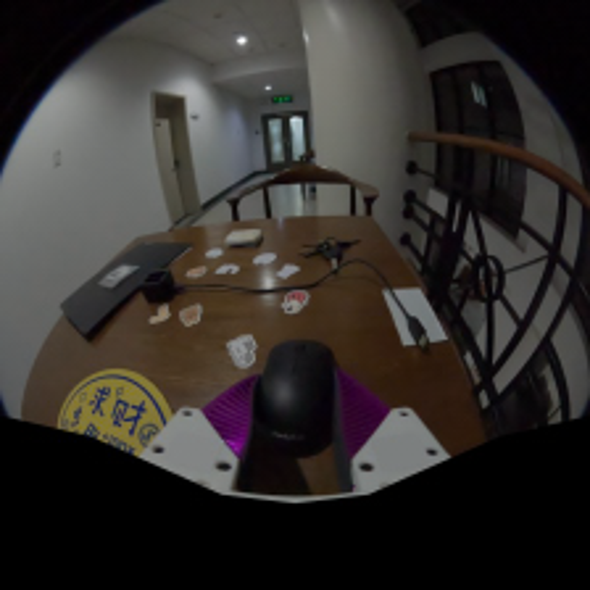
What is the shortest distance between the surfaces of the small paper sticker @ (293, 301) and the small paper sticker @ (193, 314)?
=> ~10.7 centimetres
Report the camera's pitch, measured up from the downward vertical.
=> ~53 degrees
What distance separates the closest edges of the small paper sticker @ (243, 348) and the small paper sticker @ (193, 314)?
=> ~6.2 centimetres
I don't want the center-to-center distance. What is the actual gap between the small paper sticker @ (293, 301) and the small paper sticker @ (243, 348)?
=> ~5.0 centimetres
